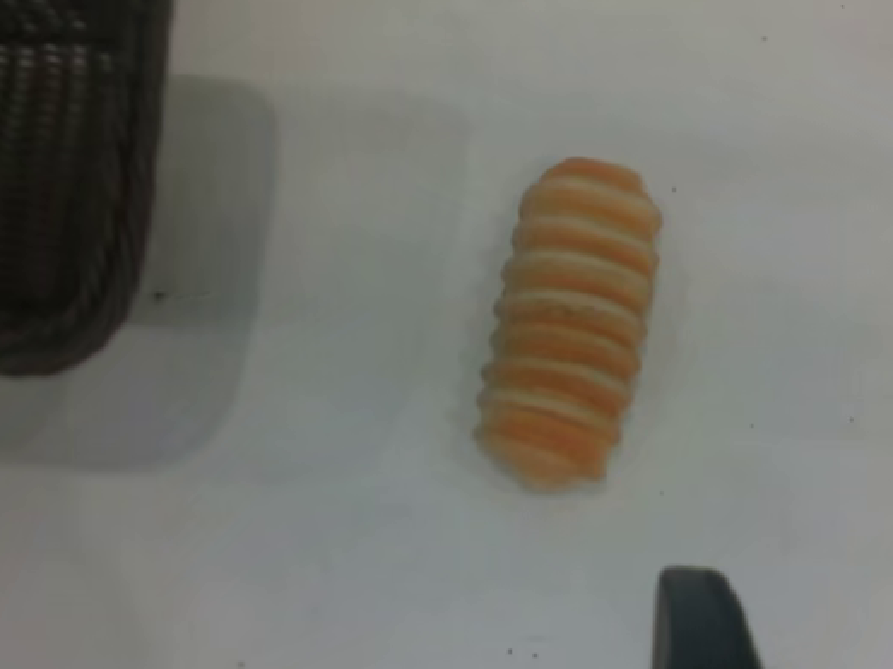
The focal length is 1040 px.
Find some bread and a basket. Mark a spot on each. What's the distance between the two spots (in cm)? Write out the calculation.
Bread: at (568, 344), depth ≈ 41.2 cm
Basket: at (40, 153), depth ≈ 48.4 cm
Offset in the image plane ≈ 25.4 cm
Depth offset = 48.4 - 41.2 = 7.2 cm
Straight-line distance = sqrt(offset in the image plane^2 + depth offset^2) = sqrt(25.4^2 + 7.2^2) = 26.4 cm
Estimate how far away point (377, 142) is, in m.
0.510
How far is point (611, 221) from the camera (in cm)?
43.6
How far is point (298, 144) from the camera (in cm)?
51.2
